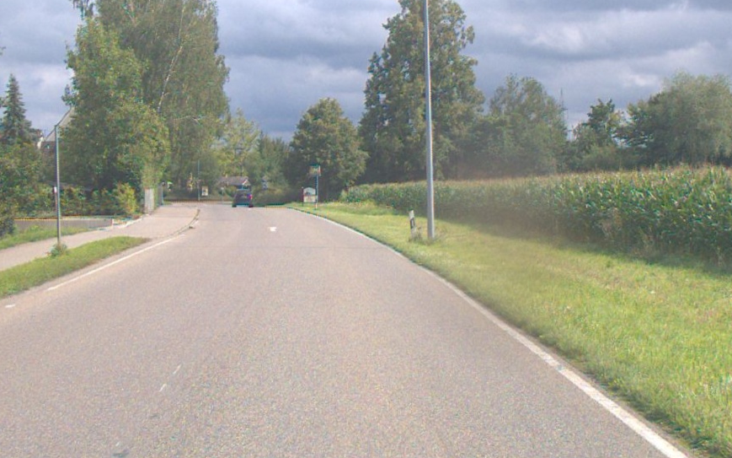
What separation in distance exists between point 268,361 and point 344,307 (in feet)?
17.9

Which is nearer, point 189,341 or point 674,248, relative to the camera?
point 189,341

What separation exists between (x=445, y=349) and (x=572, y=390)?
2.74 metres

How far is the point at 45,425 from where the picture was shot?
8.83 metres

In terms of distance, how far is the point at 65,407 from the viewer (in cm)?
955

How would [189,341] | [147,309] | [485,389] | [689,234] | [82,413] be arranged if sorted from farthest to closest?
[689,234]
[147,309]
[189,341]
[485,389]
[82,413]

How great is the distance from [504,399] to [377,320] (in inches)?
232

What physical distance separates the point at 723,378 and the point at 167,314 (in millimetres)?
8433

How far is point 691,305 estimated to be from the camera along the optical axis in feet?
55.5

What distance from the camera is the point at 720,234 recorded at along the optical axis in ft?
94.3

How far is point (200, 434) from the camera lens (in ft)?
27.3

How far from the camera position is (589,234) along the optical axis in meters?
41.7

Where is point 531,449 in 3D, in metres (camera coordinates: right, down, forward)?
(0.96, 1.23, 7.99)

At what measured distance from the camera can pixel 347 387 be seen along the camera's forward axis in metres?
10.3

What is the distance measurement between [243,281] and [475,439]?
14.6 meters

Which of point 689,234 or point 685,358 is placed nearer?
point 685,358

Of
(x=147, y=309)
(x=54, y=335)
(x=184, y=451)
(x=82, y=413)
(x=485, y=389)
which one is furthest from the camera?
(x=147, y=309)

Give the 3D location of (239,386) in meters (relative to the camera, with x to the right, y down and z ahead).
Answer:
(-0.97, 1.15, 10.47)

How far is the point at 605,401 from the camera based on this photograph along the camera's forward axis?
970 cm

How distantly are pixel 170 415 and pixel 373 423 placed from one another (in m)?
1.41

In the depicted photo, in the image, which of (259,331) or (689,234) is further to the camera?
(689,234)

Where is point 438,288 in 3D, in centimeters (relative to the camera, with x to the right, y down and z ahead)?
(112, 87, 2110)

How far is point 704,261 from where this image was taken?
27.9m
